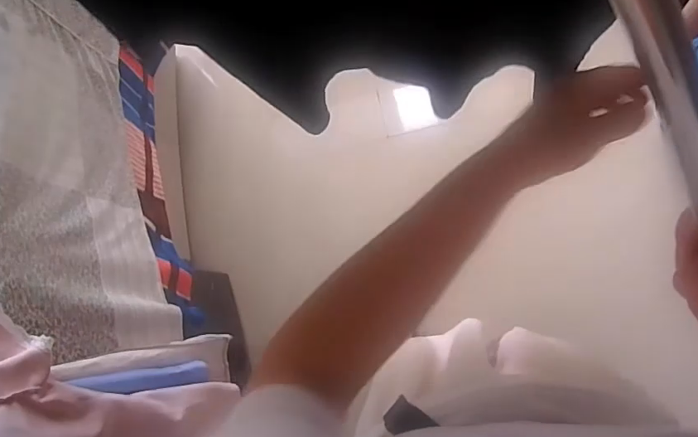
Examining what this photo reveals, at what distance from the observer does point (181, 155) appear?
1.333 meters

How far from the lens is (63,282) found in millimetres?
642

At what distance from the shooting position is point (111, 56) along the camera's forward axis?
3.202 ft

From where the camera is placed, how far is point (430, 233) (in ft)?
1.092

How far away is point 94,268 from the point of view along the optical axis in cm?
72.2

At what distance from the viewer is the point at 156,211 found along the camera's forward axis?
1.031 m

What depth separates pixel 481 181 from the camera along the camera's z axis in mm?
338

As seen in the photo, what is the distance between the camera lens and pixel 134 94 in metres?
1.074
